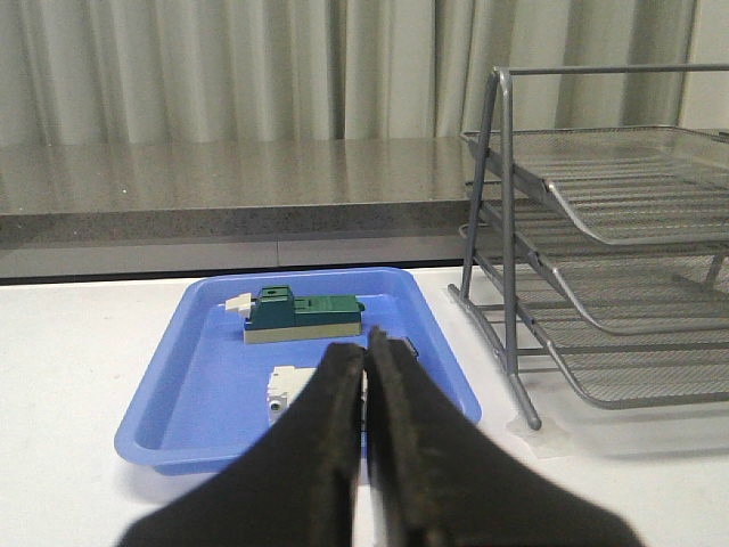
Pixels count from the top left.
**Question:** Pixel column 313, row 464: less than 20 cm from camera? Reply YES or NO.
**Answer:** YES

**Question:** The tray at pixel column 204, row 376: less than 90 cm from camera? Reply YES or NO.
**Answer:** YES

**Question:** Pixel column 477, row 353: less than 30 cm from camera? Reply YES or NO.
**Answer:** NO

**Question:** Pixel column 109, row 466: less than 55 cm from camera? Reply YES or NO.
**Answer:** YES

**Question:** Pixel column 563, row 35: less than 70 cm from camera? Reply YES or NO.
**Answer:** NO

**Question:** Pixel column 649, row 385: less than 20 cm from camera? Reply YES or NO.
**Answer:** NO

